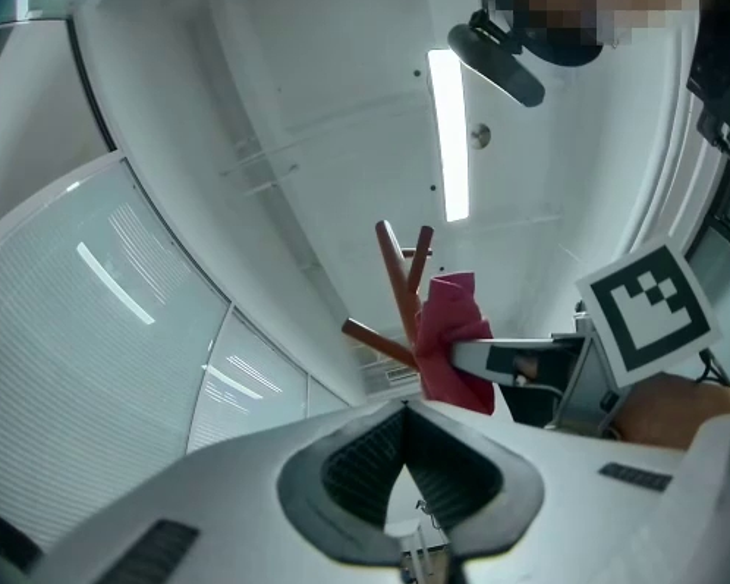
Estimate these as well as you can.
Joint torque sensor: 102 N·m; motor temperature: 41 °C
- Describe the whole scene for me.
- You are in a bright white room with a long ceiling light and glass panels with blinds on the left. In the middle, a brown wooden stand with several pegs holds a reddish-pink cloth, and a device with a square black-and-white marker is next to it on the right. Your gripper's pale body and dark jaw-like part fill the bottom of the view, and a blurred patch sits at the top right.
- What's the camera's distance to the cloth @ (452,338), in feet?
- The depth is 0.6 ft.
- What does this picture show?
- It is a wide-angle view from your wrist or gripper camera, looking up in a white room at a brown wooden branched stand with a reddish-pink cloth on it, beside another gripper-like device carrying a black-and-white marker.
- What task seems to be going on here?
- A reddish-pink cloth seems to be being hung on, or taken off, a wooden rack.
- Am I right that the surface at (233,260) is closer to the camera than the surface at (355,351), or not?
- Yes
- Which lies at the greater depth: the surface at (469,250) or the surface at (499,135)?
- My answer is the surface at (469,250).
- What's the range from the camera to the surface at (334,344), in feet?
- Approximately 8.8 ft.
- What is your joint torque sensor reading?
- Your joint torque sensor reads 102 N·m.
